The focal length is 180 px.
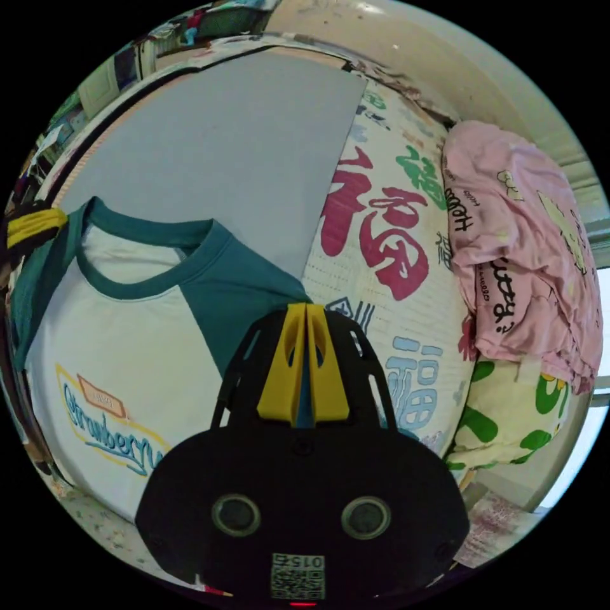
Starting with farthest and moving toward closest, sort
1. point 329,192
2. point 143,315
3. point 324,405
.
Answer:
point 329,192 > point 143,315 > point 324,405

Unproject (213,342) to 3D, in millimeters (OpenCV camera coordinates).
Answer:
(-85, 28, 158)

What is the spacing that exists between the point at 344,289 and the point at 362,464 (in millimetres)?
176

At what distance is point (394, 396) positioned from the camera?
8.26 inches

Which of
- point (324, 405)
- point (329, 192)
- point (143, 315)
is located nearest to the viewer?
point (324, 405)

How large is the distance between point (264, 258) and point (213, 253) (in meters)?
0.052

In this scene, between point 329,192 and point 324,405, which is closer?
point 324,405

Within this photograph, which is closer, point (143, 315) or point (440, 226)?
point (143, 315)

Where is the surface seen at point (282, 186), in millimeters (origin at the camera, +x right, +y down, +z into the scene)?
(-23, -150, 183)

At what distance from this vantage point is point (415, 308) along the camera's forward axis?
22.6cm

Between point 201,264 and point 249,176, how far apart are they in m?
0.122

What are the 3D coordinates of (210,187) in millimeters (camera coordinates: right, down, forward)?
(-105, -143, 162)

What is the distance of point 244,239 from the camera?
6.71 inches

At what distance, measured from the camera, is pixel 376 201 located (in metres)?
0.218

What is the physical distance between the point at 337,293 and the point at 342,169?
0.613ft

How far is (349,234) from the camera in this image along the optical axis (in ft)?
0.666

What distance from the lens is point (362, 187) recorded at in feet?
0.704

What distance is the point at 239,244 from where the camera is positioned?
164mm

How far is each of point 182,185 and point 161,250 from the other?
87 millimetres

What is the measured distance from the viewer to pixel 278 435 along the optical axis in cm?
4.8

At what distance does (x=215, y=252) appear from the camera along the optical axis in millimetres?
156

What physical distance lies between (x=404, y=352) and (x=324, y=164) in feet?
0.927
